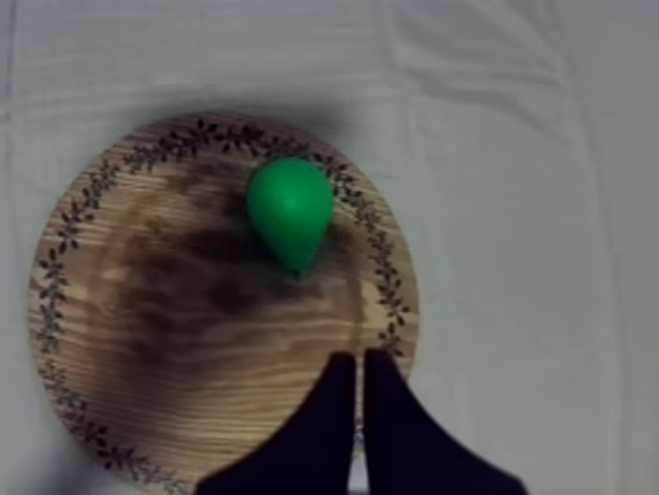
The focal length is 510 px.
Q1. Distance of the spot at pixel 321,274 from the lens?
A1. 40.2 cm

Q2. What's the z-distance of the pear seen at 291,211 from the camera?
A2. 34.4 cm

Q3. In this image, is the wooden board seen at 187,344 over 15 cm away from the camera? Return a boolean.
A3. true

Q4. How far does the wooden board seen at 187,344 sit from the pear seen at 291,211?
A4. 12.9 cm

Q5. how far between the spot at pixel 222,133 and the spot at pixel 593,173
A5. 36.9 cm

